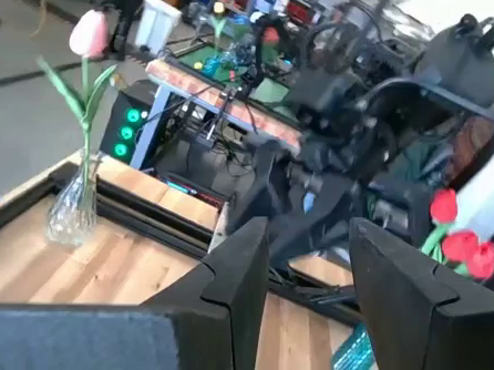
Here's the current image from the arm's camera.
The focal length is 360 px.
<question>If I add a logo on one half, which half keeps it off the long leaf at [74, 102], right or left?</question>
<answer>right</answer>
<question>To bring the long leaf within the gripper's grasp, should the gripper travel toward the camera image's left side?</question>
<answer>yes</answer>
